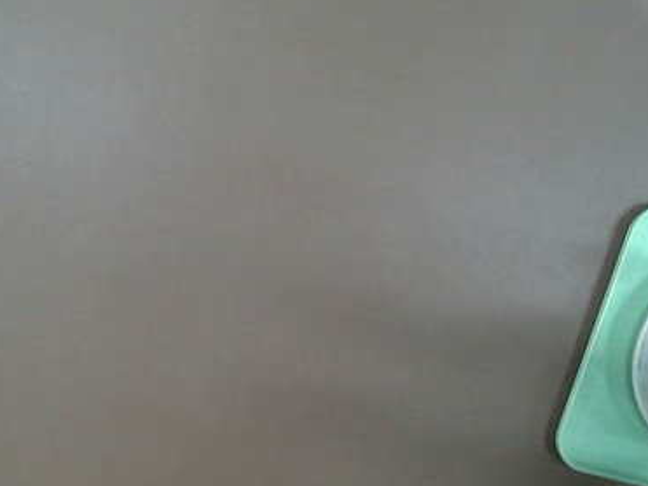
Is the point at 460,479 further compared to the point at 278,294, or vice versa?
the point at 460,479

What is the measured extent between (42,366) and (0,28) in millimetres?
292

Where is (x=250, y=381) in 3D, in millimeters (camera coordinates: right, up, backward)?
(-68, -128, -614)

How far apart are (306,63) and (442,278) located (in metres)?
0.229

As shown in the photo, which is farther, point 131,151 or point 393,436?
point 393,436

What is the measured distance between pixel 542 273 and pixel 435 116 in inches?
7.04

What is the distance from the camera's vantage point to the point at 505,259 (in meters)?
0.652

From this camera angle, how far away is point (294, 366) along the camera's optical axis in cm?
62.1

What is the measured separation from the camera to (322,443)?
0.631m

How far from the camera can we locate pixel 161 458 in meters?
0.603

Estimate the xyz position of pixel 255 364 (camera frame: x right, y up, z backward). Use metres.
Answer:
(-0.063, -0.112, -0.614)

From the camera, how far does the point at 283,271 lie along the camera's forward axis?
613mm

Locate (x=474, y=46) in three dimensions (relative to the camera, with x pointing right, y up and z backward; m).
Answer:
(0.130, 0.172, -0.633)

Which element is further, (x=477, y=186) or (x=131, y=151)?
(x=477, y=186)

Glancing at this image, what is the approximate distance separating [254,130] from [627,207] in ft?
1.173

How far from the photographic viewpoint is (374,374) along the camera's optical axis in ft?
2.087

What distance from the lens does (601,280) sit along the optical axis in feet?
2.204

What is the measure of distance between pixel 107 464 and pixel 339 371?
23.2cm

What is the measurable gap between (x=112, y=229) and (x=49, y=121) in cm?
10.6

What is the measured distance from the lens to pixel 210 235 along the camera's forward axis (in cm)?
59.9

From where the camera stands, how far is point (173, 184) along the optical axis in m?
0.590
